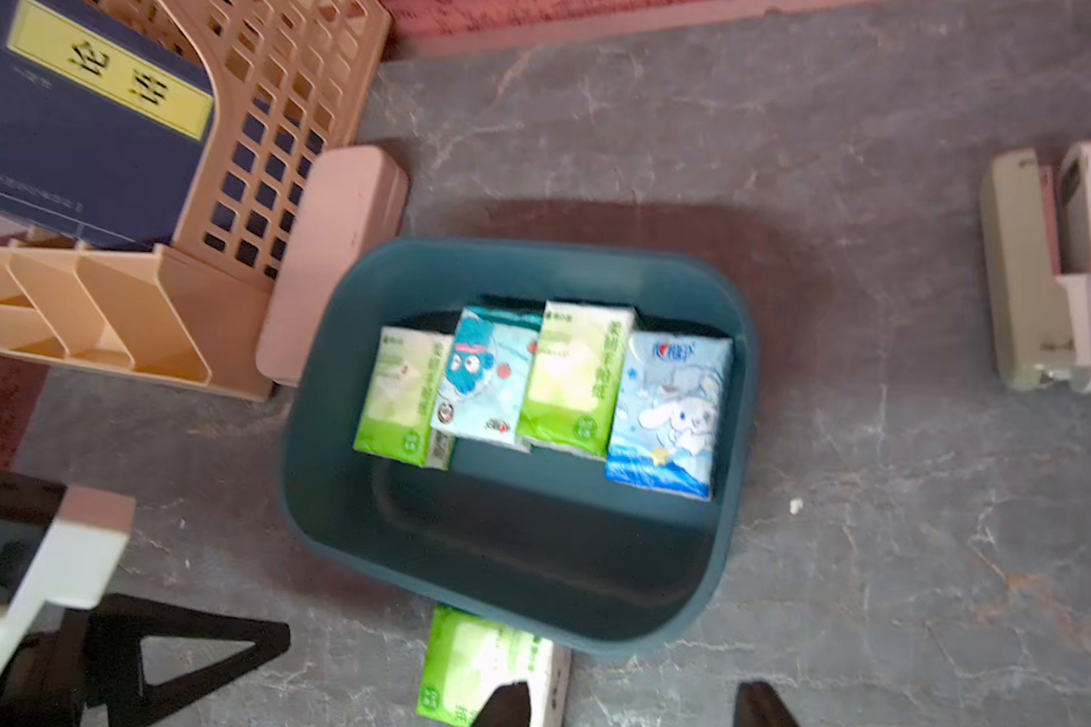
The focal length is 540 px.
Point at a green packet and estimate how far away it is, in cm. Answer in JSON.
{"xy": [582, 343], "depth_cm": 28.4}
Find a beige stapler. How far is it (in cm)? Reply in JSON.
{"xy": [1050, 249], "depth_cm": 22.9}
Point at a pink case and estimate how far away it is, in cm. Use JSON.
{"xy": [359, 186], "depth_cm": 37.1}
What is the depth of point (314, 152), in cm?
40.1
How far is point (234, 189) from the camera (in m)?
0.353
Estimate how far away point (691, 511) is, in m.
0.274
